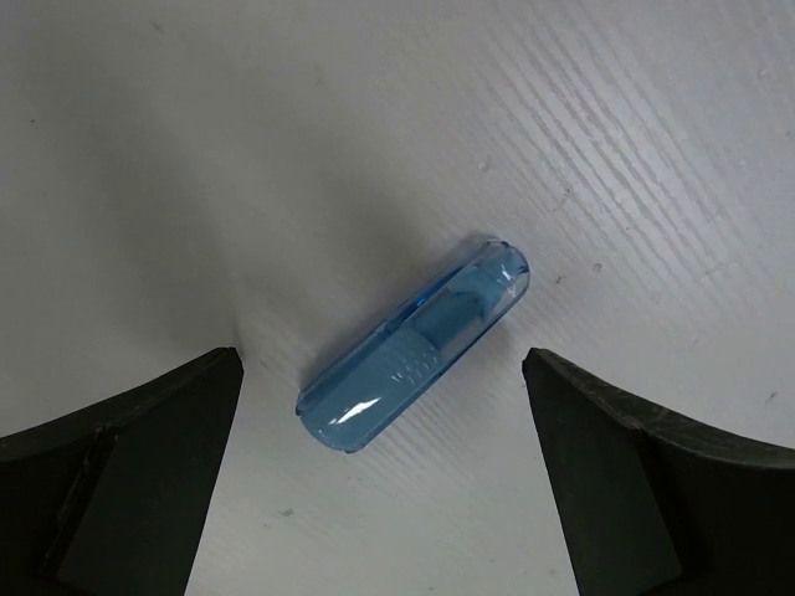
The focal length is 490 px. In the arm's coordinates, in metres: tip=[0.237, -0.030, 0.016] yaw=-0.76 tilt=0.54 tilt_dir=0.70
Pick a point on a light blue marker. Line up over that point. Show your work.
Light blue marker: at (416, 348)
Going straight down, the gripper lands at: (382, 358)
Offset right in the picture ≈ 0.011 m
Offset up in the picture ≈ 0.005 m
Picture right, in the arm's axes = (cos(yaw), sin(yaw)) = (cos(-0.76), sin(-0.76)) = (0.725, -0.689)
Picture up, in the arm's axes = (-sin(yaw), cos(yaw)) = (0.689, 0.725)
Move = offset right × picture right + offset up × picture up = 0.011 × (0.725, -0.689) + 0.005 × (0.689, 0.725) = (0.011, -0.004) m
Goal = tip + move = (0.237, -0.030) + (0.011, -0.004) = (0.248, -0.034) m
Length of the move = √(0.011² + (-0.004)²) = 0.012 m
Lined up already (within 0.02 m)? 0.012 < 0.02, so yes
